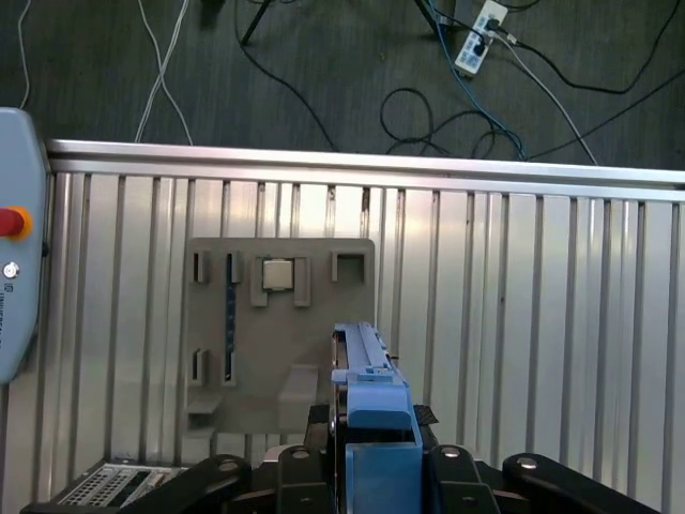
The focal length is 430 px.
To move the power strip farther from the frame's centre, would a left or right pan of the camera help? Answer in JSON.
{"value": "left"}
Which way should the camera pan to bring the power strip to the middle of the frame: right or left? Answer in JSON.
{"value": "right"}
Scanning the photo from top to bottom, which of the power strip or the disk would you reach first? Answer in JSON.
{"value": "the power strip"}
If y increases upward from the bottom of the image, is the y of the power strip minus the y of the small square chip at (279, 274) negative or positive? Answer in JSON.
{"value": "positive"}
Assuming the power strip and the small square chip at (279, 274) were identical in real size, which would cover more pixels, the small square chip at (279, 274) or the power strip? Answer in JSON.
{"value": "the small square chip"}
